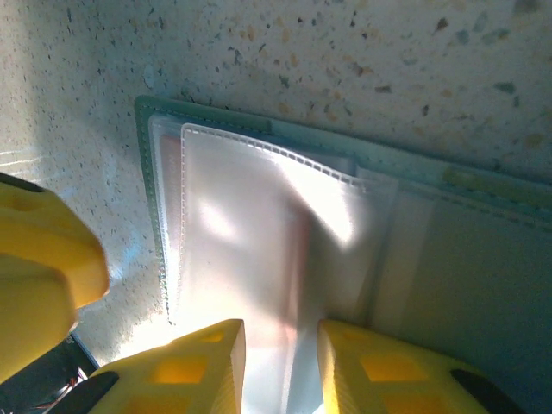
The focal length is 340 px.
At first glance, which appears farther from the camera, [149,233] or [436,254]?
[149,233]

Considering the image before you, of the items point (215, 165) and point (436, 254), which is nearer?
point (436, 254)

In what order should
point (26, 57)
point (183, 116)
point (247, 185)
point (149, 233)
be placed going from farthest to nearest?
point (26, 57)
point (149, 233)
point (183, 116)
point (247, 185)

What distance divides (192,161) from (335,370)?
70 millimetres

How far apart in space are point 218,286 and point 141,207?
0.215 feet

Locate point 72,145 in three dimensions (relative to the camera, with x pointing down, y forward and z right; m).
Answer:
(-0.037, 0.192, -0.117)

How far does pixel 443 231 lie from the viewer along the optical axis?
0.065m

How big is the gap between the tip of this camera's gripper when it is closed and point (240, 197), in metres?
0.040

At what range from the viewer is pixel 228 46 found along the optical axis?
0.297 feet

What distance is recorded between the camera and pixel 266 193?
3.43 inches

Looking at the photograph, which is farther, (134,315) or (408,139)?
(134,315)

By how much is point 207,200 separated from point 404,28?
2.71 inches

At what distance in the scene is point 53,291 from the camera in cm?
6.7

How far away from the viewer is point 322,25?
0.234ft

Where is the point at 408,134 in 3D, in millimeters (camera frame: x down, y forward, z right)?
(-15, 66, 26)

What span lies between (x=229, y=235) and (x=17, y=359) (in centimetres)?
5.6

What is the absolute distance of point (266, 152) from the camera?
84mm

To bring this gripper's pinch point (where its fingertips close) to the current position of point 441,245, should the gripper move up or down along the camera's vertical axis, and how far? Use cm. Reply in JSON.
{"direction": "up", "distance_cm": 2.8}

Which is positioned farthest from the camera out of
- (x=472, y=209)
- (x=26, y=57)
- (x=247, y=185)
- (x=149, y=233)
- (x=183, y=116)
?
(x=26, y=57)

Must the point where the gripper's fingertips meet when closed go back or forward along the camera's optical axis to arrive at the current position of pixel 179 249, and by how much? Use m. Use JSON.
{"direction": "forward", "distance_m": 0.034}

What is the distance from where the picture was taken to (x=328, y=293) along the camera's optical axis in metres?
0.086

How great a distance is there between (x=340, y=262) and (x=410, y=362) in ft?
0.083

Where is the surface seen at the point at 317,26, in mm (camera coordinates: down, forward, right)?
(-40, 72, 9)

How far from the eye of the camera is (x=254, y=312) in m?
0.107

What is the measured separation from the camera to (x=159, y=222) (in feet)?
0.475

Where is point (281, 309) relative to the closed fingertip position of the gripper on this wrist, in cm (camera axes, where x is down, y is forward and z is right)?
(-0.6, 0.5, 0.0)

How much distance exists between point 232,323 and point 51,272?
42 mm
